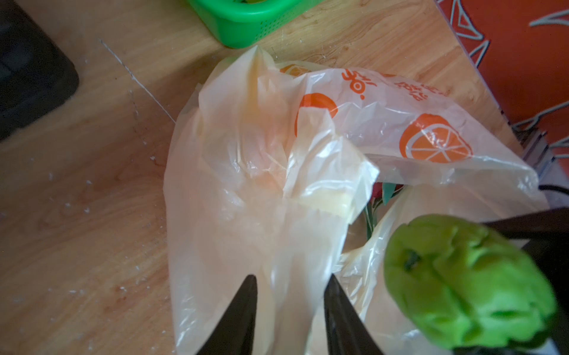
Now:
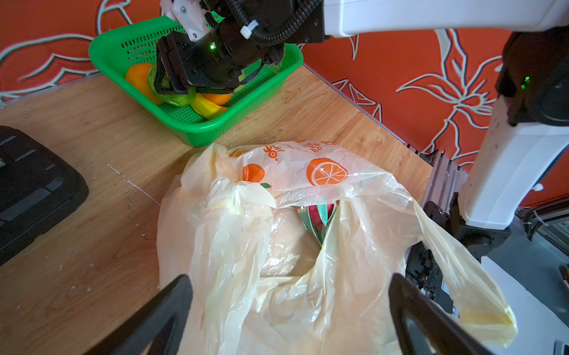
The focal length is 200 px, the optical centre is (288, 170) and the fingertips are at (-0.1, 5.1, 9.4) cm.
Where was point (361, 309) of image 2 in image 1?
[408, 326]
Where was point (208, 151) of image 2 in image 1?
[247, 56]
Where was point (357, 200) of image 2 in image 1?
[445, 191]
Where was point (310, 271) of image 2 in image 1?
[352, 253]
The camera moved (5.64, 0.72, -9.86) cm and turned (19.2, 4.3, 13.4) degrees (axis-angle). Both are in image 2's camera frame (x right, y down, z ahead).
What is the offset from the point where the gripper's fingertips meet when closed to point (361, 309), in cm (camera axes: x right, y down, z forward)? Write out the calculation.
Match in image 1: (408, 326)
Lens distortion: small
With the camera's turn undone = (408, 326) rotated by (-19.2, -4.3, -13.4) degrees = (481, 412)
Shift in x = 481 - 361 = 120 px
Pixels from centre = 481 - 288 = 193 px
Depth = (focal length × move right - pixels from centre × move ahead) / shift = (200 × 5.64 - 193 × (-9.86)) / 120 = (1128 - (-1902.98)) / 120 = 3030.98 / 120 = 25.3 cm
Right of the camera ≈ 9.2 cm
Down from the camera ≈ 16.6 cm
Offset = (right, down, depth) - fingertips = (9.2, 16.6, 25.3) - (-0.1, 5.1, 9.4) = (9.3, 11.5, 15.9) cm
Is that point where the fingertips would close? no
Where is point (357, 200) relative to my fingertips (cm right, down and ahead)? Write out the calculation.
Match in image 1: (445, 191)
Lens distortion: small
With the camera's turn undone = (445, 191) rotated by (-19.2, -4.3, -13.4) degrees = (439, 223)
Shift in x = 439 - 357 = 82 px
Pixels from centre = 439 - 288 = 151 px
Depth = (focal length × move right - pixels from centre × move ahead) / shift = (200 × 5.64 - 151 × (-9.86)) / 82 = (1128 - (-1488.86)) / 82 = 2616.86 / 82 = 31.9 cm
Right of the camera ≈ 11.0 cm
Down from the camera ≈ 4.5 cm
Offset = (right, down, depth) - fingertips = (11.0, 4.5, 31.9) - (-0.1, 5.1, 9.4) = (11.1, -0.6, 22.5) cm
Is that point where the fingertips would close? no
